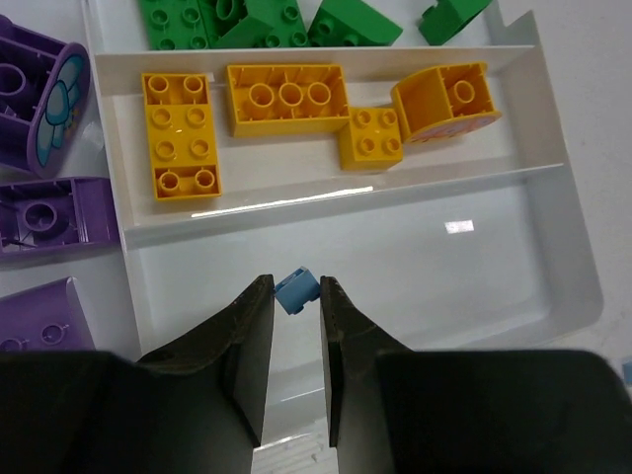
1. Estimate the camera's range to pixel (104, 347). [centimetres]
18.5 centimetres.
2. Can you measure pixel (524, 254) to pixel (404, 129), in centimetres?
I'd say 12.7 centimetres.
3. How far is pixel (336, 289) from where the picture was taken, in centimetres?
12.6 centimetres.
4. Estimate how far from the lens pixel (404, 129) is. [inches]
It's 8.7 inches away.
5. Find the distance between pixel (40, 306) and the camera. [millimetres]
About 164 millimetres.
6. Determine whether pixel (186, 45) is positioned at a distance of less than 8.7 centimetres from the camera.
No
